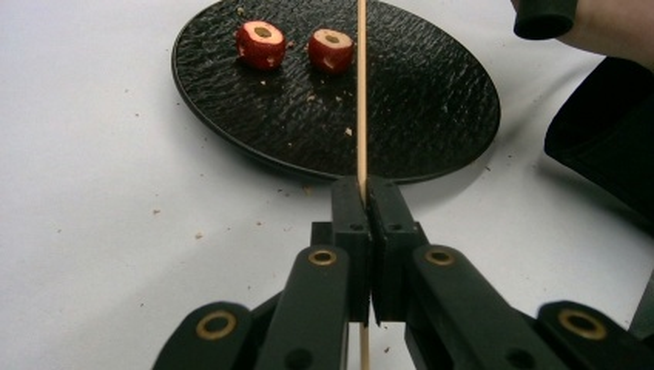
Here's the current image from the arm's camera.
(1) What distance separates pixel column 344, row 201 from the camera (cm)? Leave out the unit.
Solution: 9.2
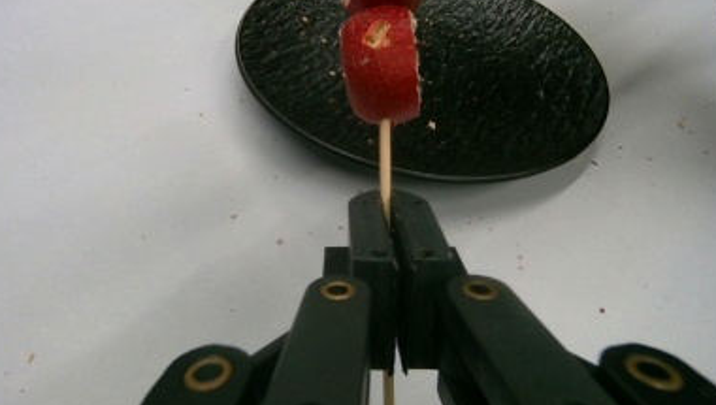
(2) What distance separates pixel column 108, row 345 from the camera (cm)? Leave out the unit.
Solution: 13.9
